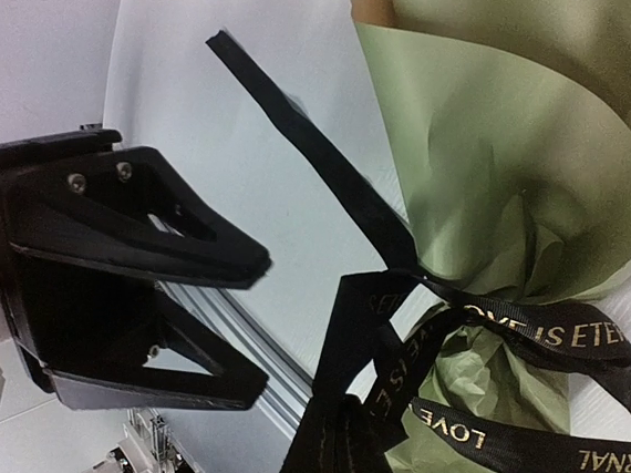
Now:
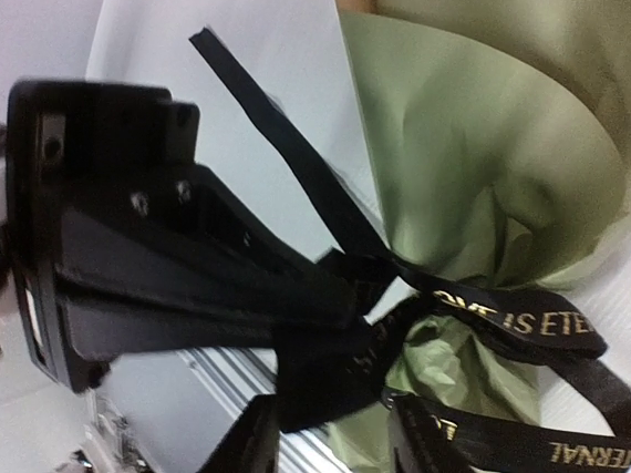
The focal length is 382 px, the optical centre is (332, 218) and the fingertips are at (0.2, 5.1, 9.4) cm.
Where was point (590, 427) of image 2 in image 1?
[621, 431]
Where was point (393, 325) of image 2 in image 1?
[426, 340]
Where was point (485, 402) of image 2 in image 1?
[515, 410]
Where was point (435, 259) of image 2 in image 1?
[464, 273]
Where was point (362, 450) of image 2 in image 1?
[396, 455]
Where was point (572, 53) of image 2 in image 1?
[600, 55]
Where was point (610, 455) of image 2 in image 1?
out of view
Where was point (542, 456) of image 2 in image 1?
[571, 464]
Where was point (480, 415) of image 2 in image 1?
[509, 425]
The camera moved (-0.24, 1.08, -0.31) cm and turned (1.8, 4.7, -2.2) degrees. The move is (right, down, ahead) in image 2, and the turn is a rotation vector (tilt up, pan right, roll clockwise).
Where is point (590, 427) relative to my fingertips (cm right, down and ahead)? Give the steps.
Same point in image 1: (621, 431)
Lens distortion: too large to triangulate
Depth ≈ 18.5 cm
Right of the camera ≈ 16.9 cm
Down from the camera ≈ 13.7 cm
Offset = (right, down, depth) − fingertips = (16.9, 13.7, 18.5) − (0.2, 5.1, 9.4) = (16.7, 8.6, 9.1) cm
Is that point where the fingertips would close? no
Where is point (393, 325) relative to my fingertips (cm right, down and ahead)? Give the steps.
Same point in image 1: (426, 340)
Lens distortion: too large to triangulate
Depth ≈ 14.2 cm
Right of the camera = (x − centre x) × depth ÷ focal length = (393 − 332) × 14.2 ÷ 382 = 2.3 cm
Down from the camera = (y − centre y) × depth ÷ focal length = (325 − 218) × 14.2 ÷ 382 = 4.0 cm
Offset = (right, down, depth) − fingertips = (2.3, 4.0, 14.2) − (0.2, 5.1, 9.4) = (2.1, -1.1, 4.8) cm
Is that point where the fingertips would close? no
